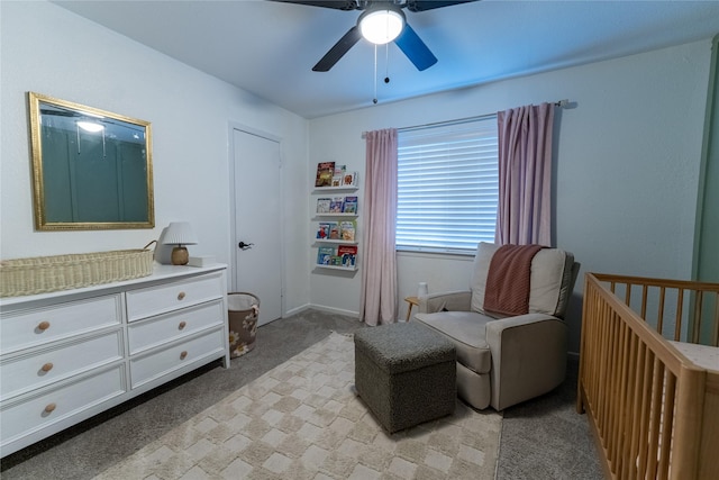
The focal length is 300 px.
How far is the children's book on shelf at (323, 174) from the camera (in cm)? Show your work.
Opposite edges: (326, 161), (323, 186)
Real size ≈ 29.5 cm
Size in pixels = √((326 - 323)² + (186 - 161)²) = 25 px
Distance = focal length × real size / size in pixels = 300 × 29.5 / 25 = 354.0 cm
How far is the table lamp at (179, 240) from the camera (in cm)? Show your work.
Opposite edges: (176, 221), (176, 265)
Real size ≈ 31.8 cm
Size in pixels = 265 - 221 = 44 px
Distance = focal length × real size / size in pixels = 300 × 31.8 / 44 = 216.8 cm
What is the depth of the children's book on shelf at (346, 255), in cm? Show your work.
Opposite edges: (347, 245), (347, 267)
Real size ≈ 26.1 cm
Size in pixels = 267 - 245 = 22 px
Distance = focal length × real size / size in pixels = 300 × 26.1 / 22 = 355.9 cm
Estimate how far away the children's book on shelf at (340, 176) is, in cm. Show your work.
Opposite edges: (340, 165), (337, 186)
Real size ≈ 25.3 cm
Size in pixels = √((340 - 337)² + (186 - 165)²) = 21 px
Distance = focal length × real size / size in pixels = 300 × 25.3 / 21 = 361.4 cm
